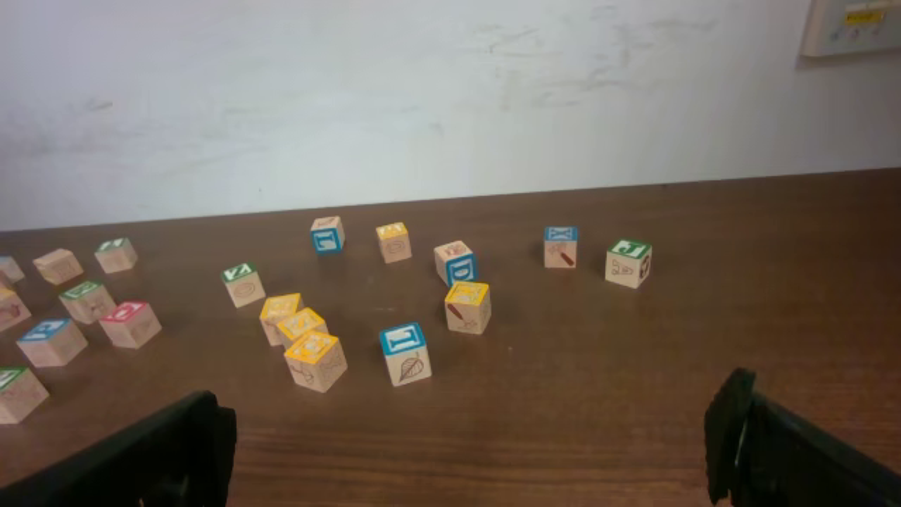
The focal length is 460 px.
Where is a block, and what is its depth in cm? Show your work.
Pixel: (404, 351)
Opposite edges: (399, 327), (412, 380)
Apparent span = sqrt((412 - 399)**2 + (380 - 327)**2) = 55 px
Physical span ~ 4.0 cm
Distance from the camera = focal length * physical span / apparent span = 460 * 4.0 / 55 = 33.5 cm
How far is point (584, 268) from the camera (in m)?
0.449
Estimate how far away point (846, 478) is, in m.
0.061
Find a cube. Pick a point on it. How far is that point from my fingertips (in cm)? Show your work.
Where the fingertips would meet: pixel (445, 419), depth ~ 9.5 cm
Cube: pixel (629, 252), depth ~ 41.2 cm
Forward = object depth - fingertip depth = 41.2 - 9.5 = 31.7 cm
Right of the fingertips ~ 16.6 cm
Down from the fingertips ~ -3.4 cm
Distance = sqrt(forward**2 + right**2 + down**2) = sqrt(31.7**2 + 16.6**2 + (-3.4)**2) = 35.9 cm
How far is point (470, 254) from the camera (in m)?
0.440
